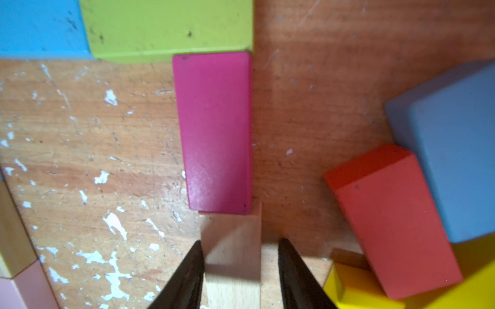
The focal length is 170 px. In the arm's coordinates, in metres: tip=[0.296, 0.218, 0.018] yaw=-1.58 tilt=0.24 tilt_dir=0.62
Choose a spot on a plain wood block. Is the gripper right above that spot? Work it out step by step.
Plain wood block: pixel (232, 257)
Where the gripper would land: (243, 249)
Error right in the image ≈ -0.004 m
Error up in the image ≈ 0.006 m, ignoring height (the point only appears below the landing spot because of the viewpoint)
Image right, in the arm's axes = (cos(yaw), sin(yaw)) = (cos(-1.58), sin(-1.58)) = (-0.009, -1.000)
Image up, in the arm's axes = (-sin(yaw), cos(yaw)) = (1.000, -0.009)
Move = error right * image right + error up * image up = -0.004 * (-0.009, -1.000) + 0.006 * (1.000, -0.009) = (0.006, 0.004) m
New position = tip + move = (0.296, 0.218) + (0.006, 0.004) = (0.302, 0.222) m
Distance to move = sqrt(0.006^2 + 0.004^2) = 0.007 m
Lined up (within 0.02 m)? 0.007 < 0.02, so yes
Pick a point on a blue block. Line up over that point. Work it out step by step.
Blue block: pixel (40, 26)
Where the gripper would land: (243, 249)
Error right in the image ≈ -0.078 m
Error up in the image ≈ 0.099 m
Image right, in the arm's axes = (cos(yaw), sin(yaw)) = (cos(-1.58), sin(-1.58)) = (-0.009, -1.000)
Image up, in the arm's axes = (-sin(yaw), cos(yaw)) = (1.000, -0.009)
Move = error right * image right + error up * image up = -0.078 * (-0.009, -1.000) + 0.099 * (1.000, -0.009) = (0.100, 0.077) m
New position = tip + move = (0.296, 0.218) + (0.100, 0.077) = (0.396, 0.295) m
Distance to move = sqrt(0.100^2 + 0.077^2) = 0.126 m
Lined up before moving (within 0.02 m)? 0.126 >= 0.02, so no
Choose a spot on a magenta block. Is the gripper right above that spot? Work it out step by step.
Magenta block: pixel (216, 133)
Where the gripper would land: (243, 249)
Error right in the image ≈ -0.010 m
Error up in the image ≈ 0.063 m
Image right, in the arm's axes = (cos(yaw), sin(yaw)) = (cos(-1.58), sin(-1.58)) = (-0.009, -1.000)
Image up, in the arm's axes = (-sin(yaw), cos(yaw)) = (1.000, -0.009)
Move = error right * image right + error up * image up = -0.010 * (-0.009, -1.000) + 0.063 * (1.000, -0.009) = (0.063, 0.009) m
New position = tip + move = (0.296, 0.218) + (0.063, 0.009) = (0.359, 0.227) m
Distance to move = sqrt(0.063^2 + 0.009^2) = 0.064 m
Lined up (within 0.02 m)? 0.064 >= 0.02, so no
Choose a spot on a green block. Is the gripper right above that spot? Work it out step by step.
Green block: pixel (166, 26)
Where the gripper would land: (243, 249)
Error right in the image ≈ -0.026 m
Error up in the image ≈ 0.097 m
Image right, in the arm's axes = (cos(yaw), sin(yaw)) = (cos(-1.58), sin(-1.58)) = (-0.009, -1.000)
Image up, in the arm's axes = (-sin(yaw), cos(yaw)) = (1.000, -0.009)
Move = error right * image right + error up * image up = -0.026 * (-0.009, -1.000) + 0.097 * (1.000, -0.009) = (0.097, 0.025) m
New position = tip + move = (0.296, 0.218) + (0.097, 0.025) = (0.393, 0.243) m
Distance to move = sqrt(0.097^2 + 0.025^2) = 0.100 m
Lined up (within 0.02 m)? 0.100 >= 0.02, so no
